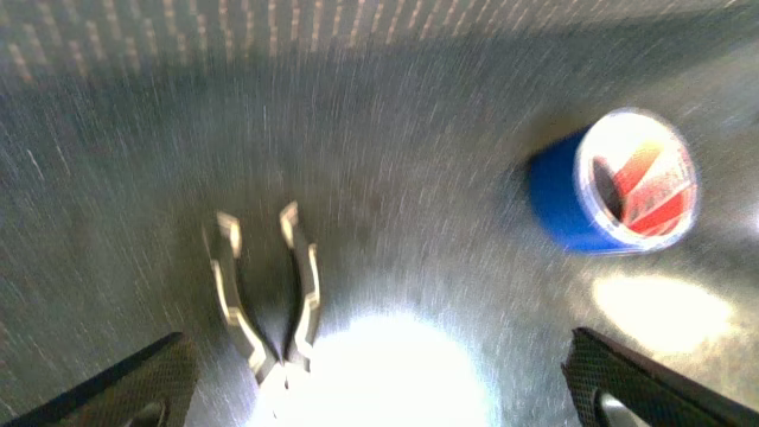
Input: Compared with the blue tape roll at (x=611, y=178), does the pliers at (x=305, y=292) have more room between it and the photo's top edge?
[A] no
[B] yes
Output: [B]
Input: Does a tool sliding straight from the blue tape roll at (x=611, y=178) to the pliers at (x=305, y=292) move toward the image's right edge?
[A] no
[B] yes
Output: [A]
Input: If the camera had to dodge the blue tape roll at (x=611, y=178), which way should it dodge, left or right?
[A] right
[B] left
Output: [B]
